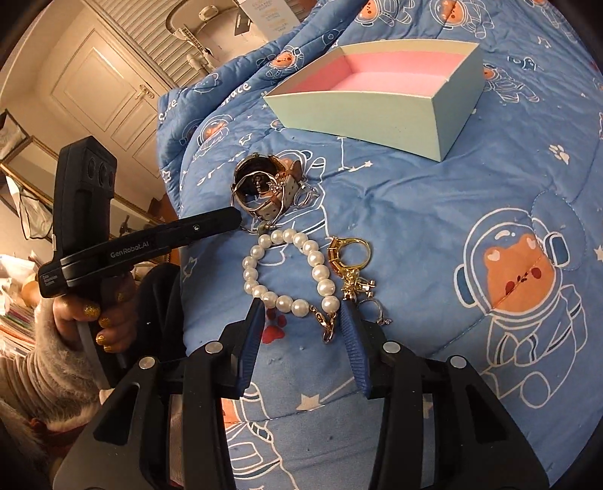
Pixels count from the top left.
**Depth to point (410, 341), please. (Unit: millimetres)**
91

**How far off is point (143, 111) from whoever took this picture in millimetres?**
1515

**distance point (130, 197) and point (410, 341)
(Unit: millimetres)**
2843

